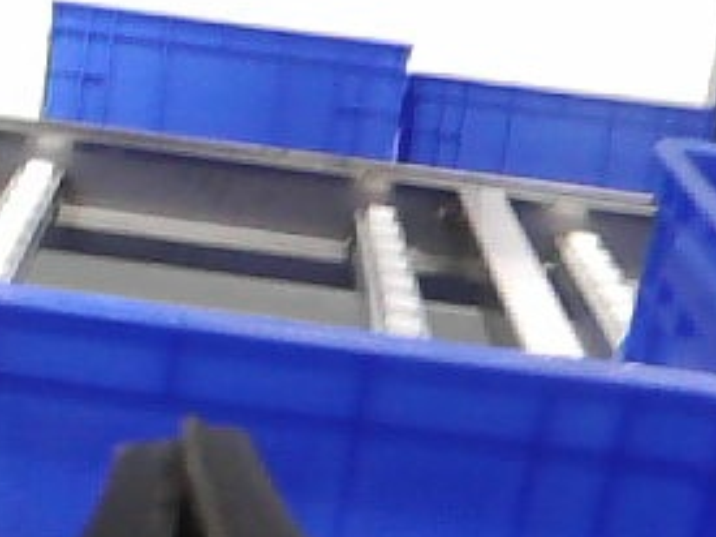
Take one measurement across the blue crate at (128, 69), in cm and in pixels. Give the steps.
Real span ≈ 33.4 cm
Edge pixels: (49, 59), (398, 103)
Span in pixels = √((398 − 49)² + (103 − 59)²) = 352 px
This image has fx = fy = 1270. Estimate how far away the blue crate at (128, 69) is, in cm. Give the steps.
Depth = focal length × real span ÷ span in pixels = 1270 × 33.4 ÷ 352 = 120.5 cm
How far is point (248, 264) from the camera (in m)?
0.997
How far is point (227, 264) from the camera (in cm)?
99.8
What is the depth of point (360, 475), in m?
0.452
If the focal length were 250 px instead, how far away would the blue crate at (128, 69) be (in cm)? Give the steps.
Depth = focal length × real span ÷ span in pixels = 250 × 33.4 ÷ 352 = 23.7 cm
